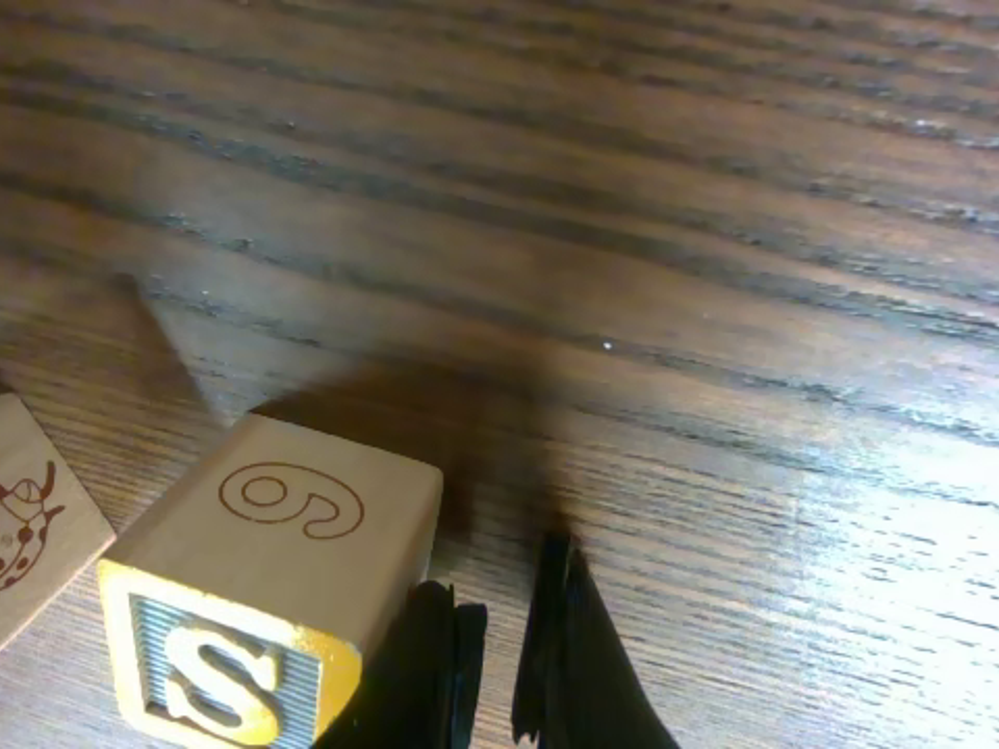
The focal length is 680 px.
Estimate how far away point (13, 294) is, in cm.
9.8
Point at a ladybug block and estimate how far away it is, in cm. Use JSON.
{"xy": [1, 541], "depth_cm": 9.9}
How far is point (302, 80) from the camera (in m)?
0.073
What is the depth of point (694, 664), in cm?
9.7
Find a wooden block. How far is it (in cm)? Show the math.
Position in the image: (261, 573)
Edge pixels: (114, 547), (384, 628)
Size in the image = √((384 − 114)² + (628 − 547)²) = 282 px
Physical size ≈ 3.2 cm
Depth = focal length × physical size ÷ size in the image = 680 × 3.2 ÷ 282 = 7.7 cm
